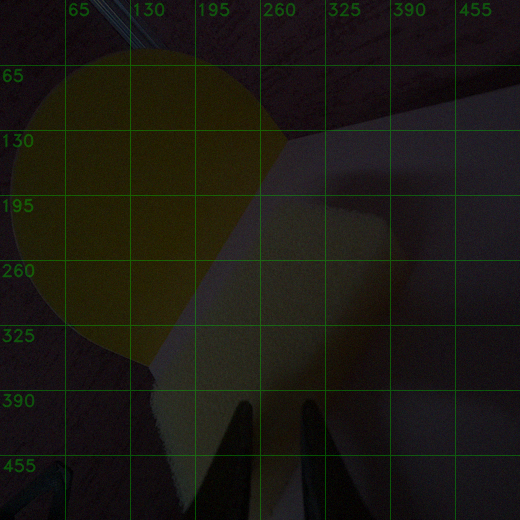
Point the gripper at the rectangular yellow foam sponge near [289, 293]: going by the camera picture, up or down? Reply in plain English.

In the camera picture, the vertical way to aim at the rectangular yellow foam sponge near [289, 293] is up.

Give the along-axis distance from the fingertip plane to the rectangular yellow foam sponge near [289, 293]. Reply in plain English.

Along the tool axis, the rectangular yellow foam sponge near [289, 293] sits beyond the tool tip by 3.2 centimeters.

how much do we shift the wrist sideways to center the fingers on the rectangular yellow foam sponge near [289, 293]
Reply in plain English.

The lateral offset of the rectangular yellow foam sponge near [289, 293] from the gripper fingertips is 0.8 centimeters to the right.

